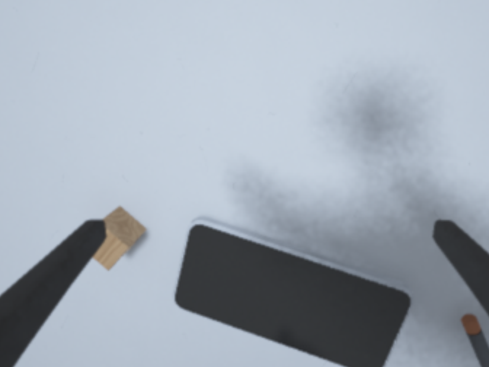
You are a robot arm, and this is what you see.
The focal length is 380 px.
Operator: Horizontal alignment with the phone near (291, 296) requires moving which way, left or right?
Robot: right
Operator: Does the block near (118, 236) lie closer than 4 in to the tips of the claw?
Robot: no
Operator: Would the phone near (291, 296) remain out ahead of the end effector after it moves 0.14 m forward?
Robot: no
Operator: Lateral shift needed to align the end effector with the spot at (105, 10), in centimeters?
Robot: left 9.7 cm
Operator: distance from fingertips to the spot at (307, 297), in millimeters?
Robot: 155 mm
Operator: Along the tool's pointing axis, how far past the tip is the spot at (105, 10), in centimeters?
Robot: 14.1 cm
